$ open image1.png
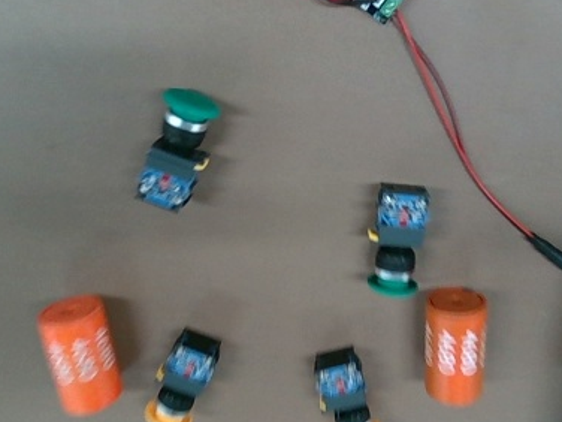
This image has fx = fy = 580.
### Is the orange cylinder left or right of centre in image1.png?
Left.

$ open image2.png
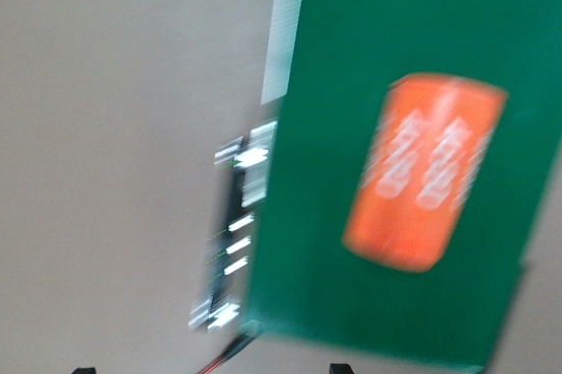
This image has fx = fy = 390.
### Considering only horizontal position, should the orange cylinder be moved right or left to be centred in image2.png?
Left.

